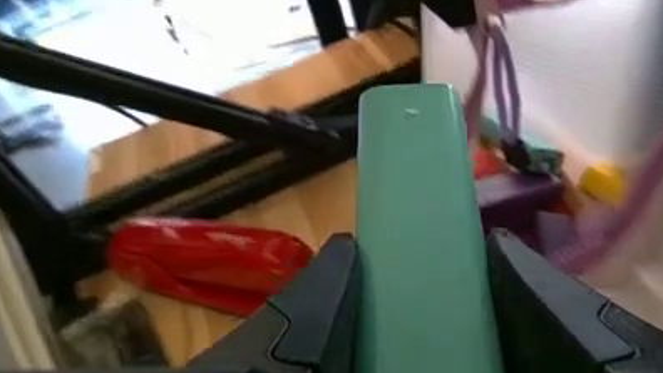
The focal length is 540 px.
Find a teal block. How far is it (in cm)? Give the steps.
Location: (422, 255)
Opposite edges: (360, 257), (486, 257)
Size in the image = 486 - 360 = 126 px
Real size ≈ 2.3 cm
Depth = focal length × real size / size in the image = 540 × 2.3 / 126 = 9.9 cm
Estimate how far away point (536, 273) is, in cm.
8.5
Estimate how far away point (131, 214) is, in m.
0.45
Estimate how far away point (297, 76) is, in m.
0.58
